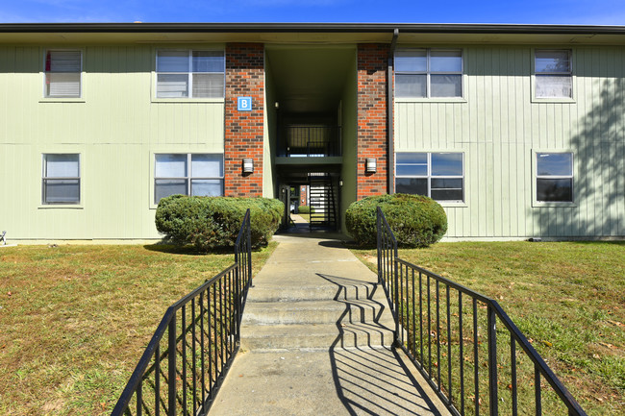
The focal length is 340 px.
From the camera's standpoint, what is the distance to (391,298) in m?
3.88

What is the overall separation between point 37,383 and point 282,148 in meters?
11.2

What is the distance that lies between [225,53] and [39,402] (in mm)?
8434

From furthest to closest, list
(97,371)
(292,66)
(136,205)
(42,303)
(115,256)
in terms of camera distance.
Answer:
(292,66), (136,205), (115,256), (42,303), (97,371)

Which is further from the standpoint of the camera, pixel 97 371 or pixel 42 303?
pixel 42 303

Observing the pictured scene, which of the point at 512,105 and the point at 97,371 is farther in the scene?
the point at 512,105

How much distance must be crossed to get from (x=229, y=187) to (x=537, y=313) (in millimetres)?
7004

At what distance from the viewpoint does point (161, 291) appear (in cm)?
425

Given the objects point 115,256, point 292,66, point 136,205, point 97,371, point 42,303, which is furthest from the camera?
point 292,66

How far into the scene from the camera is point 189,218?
21.3ft

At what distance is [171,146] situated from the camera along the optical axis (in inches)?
347

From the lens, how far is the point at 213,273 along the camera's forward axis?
5.00 meters

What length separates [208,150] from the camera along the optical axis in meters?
8.81

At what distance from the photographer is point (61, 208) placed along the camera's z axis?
8672 mm

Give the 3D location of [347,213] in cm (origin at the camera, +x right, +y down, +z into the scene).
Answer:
(79, 13, 757)

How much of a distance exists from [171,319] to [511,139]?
383 inches

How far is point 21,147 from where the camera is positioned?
28.5ft

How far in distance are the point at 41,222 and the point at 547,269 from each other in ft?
36.8

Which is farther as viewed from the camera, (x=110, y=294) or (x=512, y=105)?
(x=512, y=105)

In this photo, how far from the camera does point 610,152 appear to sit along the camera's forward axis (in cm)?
902

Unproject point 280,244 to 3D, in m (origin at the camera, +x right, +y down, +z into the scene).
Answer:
(-0.80, 0.90, 8.32)

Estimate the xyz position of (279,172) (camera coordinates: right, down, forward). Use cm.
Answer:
(-124, -133, 1263)

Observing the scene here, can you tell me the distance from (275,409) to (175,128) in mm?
8071
